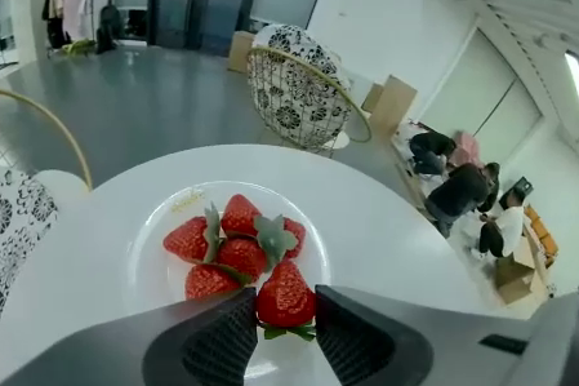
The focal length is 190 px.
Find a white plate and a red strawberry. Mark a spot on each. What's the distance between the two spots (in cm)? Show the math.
White plate: pixel (154, 252), depth: about 12.6 cm
Red strawberry: pixel (288, 297), depth: about 9.2 cm
Offset across the image: about 9.8 cm
Depth offset = 12.6 - 9.2 = 3.4 cm
Straight-line distance = sqrt(offset across the image^2 + depth offset^2) = sqrt(9.8^2 + 3.4^2) = 10.4 cm
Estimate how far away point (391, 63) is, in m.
2.384
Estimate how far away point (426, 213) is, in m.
1.827
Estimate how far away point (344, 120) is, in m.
0.515
